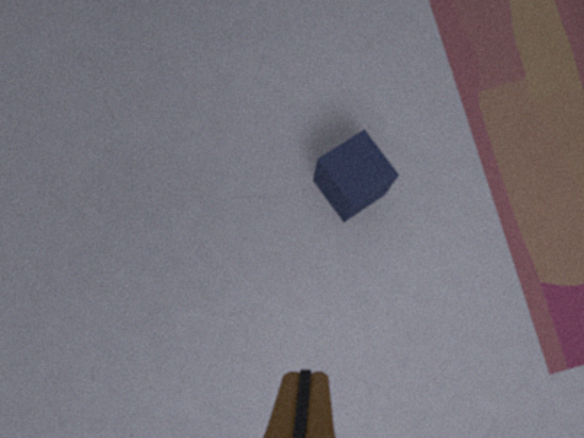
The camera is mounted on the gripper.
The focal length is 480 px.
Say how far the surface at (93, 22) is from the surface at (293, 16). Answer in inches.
~4.2 in

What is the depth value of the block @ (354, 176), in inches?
~8.8 in

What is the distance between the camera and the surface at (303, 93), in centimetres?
~26.7 cm

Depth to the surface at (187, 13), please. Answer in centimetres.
~27.8 cm

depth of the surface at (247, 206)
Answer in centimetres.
~24.7 cm

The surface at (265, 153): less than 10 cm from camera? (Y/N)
N

